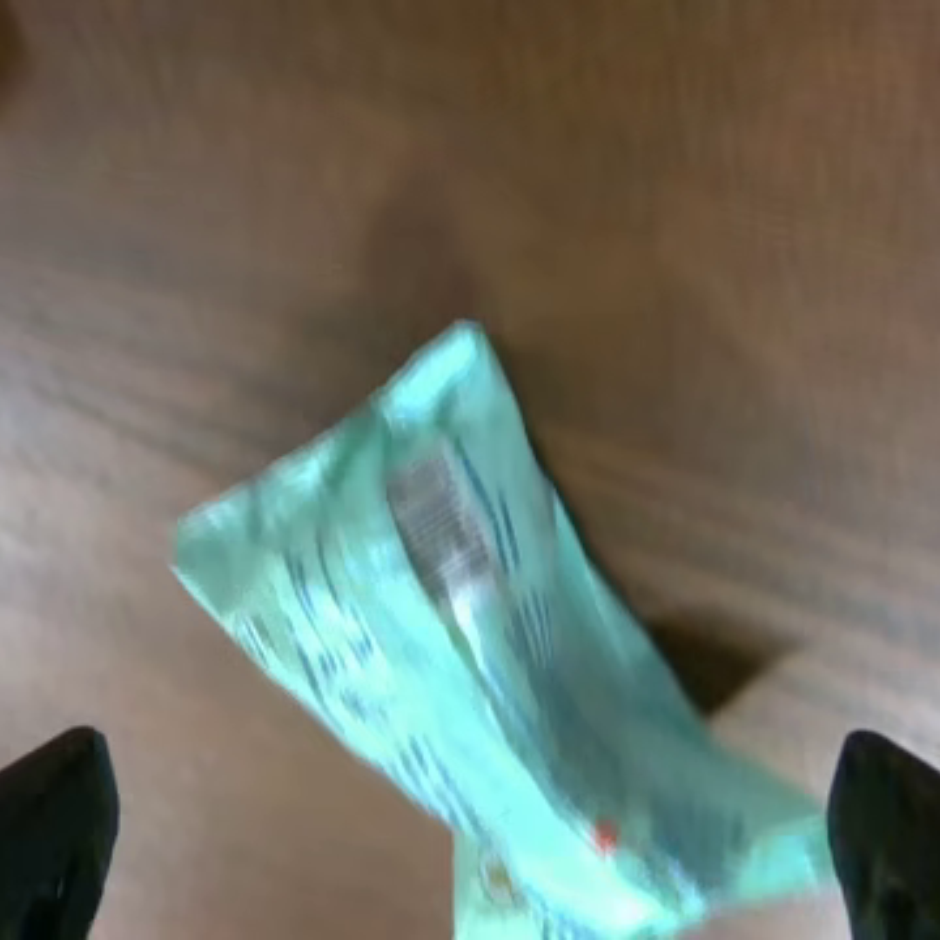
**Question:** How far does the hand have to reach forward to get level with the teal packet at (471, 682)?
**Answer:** ~1.0 inches

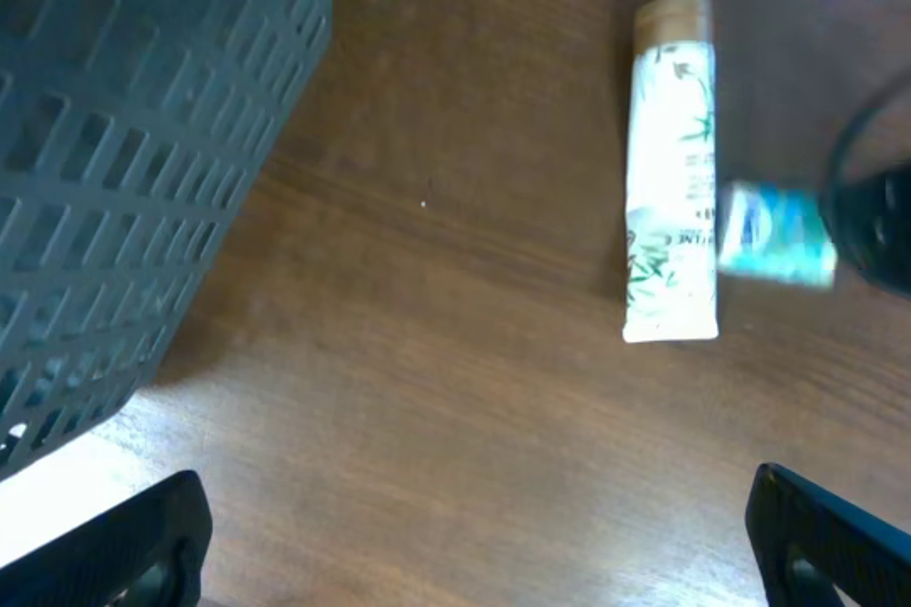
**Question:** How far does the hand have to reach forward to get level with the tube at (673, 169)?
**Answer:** ~10.5 inches

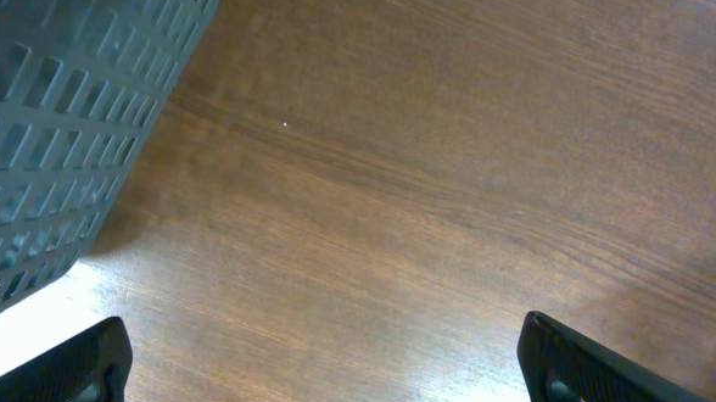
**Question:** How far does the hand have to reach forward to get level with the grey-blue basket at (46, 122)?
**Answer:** ~5.5 inches

